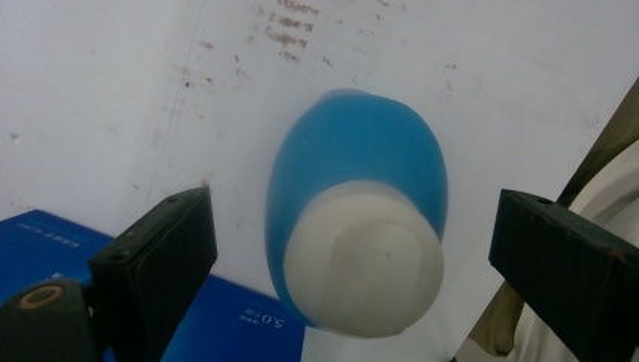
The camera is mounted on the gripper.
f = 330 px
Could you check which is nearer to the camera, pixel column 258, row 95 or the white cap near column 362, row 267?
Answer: the white cap near column 362, row 267
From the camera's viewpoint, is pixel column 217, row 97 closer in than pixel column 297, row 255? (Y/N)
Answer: N
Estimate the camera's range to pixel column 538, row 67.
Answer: 229mm
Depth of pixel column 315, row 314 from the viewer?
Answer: 66mm
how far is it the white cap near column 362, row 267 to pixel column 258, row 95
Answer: 207mm
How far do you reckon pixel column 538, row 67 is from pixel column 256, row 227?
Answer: 240mm
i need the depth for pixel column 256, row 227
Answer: 266mm
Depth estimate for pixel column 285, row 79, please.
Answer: 237mm
